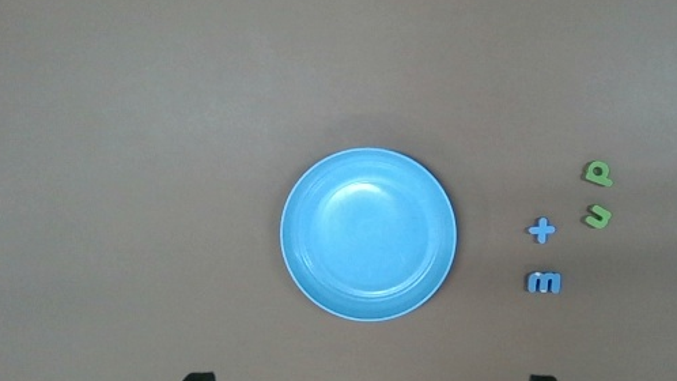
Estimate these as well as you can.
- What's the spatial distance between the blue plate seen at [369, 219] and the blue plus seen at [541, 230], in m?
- 0.200 m
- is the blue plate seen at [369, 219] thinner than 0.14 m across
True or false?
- false
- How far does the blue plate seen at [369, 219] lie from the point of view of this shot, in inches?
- 24.1 in
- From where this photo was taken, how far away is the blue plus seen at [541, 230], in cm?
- 61.1 cm
